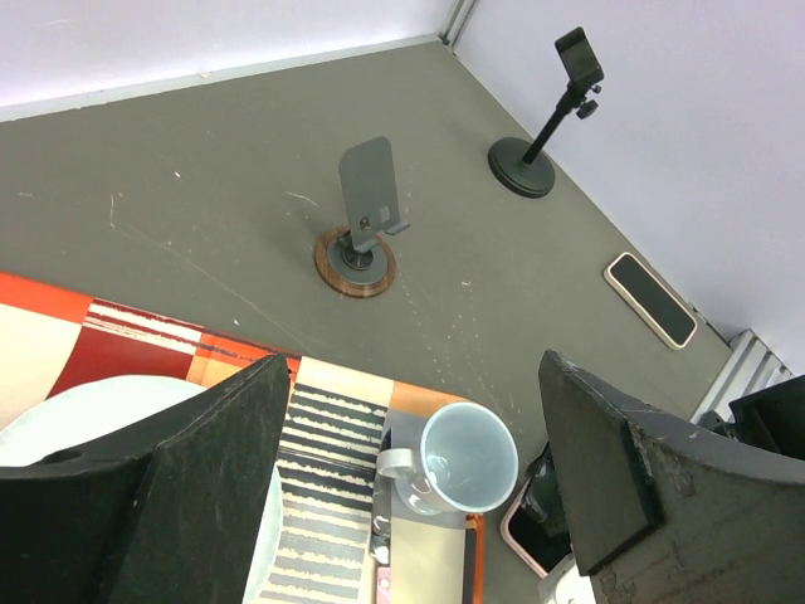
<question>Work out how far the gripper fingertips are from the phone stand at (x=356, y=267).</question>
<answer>Roughly 40.1 centimetres.</answer>
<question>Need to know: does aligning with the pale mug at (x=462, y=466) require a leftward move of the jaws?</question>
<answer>No.</answer>
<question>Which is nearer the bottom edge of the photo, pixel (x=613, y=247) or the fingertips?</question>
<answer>The fingertips.</answer>
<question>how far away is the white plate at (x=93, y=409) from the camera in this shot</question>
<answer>Roughly 36.1 centimetres.</answer>
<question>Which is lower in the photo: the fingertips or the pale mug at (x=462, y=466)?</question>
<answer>The pale mug at (x=462, y=466).</answer>
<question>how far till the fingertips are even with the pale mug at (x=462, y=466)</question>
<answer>Roughly 9.0 centimetres.</answer>
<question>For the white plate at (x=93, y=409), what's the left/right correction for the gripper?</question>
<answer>Left 23.6 centimetres.</answer>
